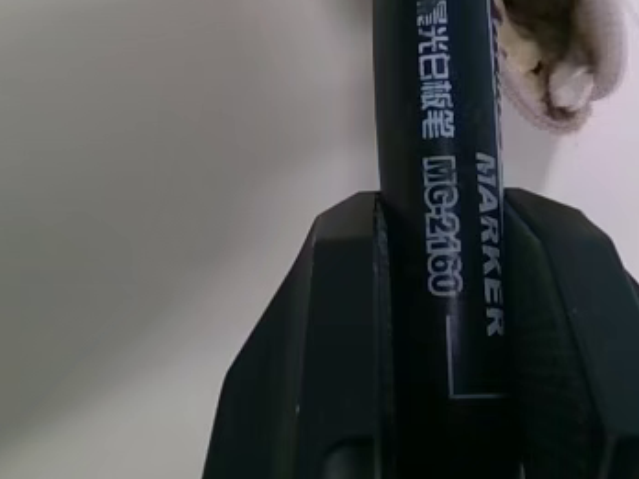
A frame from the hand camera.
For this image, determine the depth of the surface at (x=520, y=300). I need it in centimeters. 8
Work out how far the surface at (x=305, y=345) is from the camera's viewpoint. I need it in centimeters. 7
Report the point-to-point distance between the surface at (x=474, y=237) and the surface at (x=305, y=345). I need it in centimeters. 3
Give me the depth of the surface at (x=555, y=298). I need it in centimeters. 7
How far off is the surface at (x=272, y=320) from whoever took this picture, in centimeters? 7
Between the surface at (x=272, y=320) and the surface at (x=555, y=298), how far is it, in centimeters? 3
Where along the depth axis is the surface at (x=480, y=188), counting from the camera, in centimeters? 8
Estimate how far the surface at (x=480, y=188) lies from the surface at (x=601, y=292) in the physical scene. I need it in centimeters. 2
